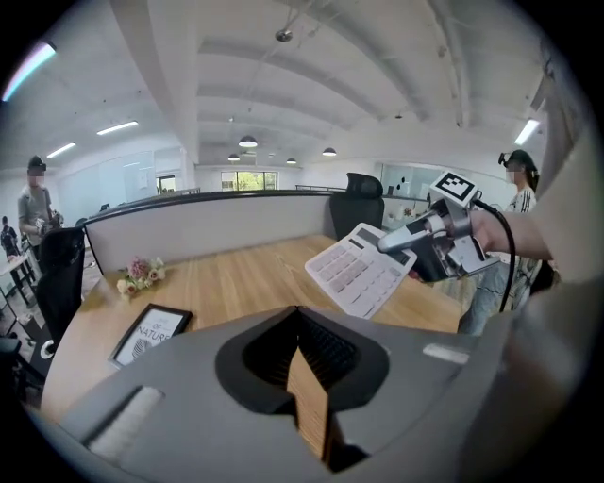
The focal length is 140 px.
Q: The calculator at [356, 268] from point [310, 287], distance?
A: 0.27m
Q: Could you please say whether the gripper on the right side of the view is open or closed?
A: Closed on the object it holds.
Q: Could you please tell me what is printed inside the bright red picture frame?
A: The frame is black, not red.
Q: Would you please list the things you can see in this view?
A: I can see a wooden table, a white calculator held by a gripper, a black picture frame, a bunch of flowers, black office chairs, ceiling lamps and some people.
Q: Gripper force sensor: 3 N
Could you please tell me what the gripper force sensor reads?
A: It reads 3 N.
